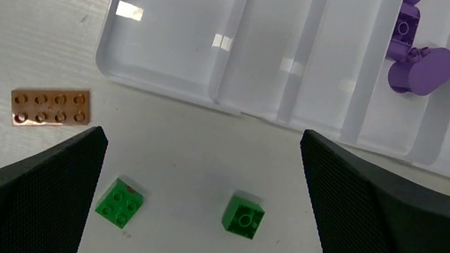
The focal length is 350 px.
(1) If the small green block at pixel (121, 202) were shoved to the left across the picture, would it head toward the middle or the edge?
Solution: the edge
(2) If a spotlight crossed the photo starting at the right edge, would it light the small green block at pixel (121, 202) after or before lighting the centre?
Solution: after
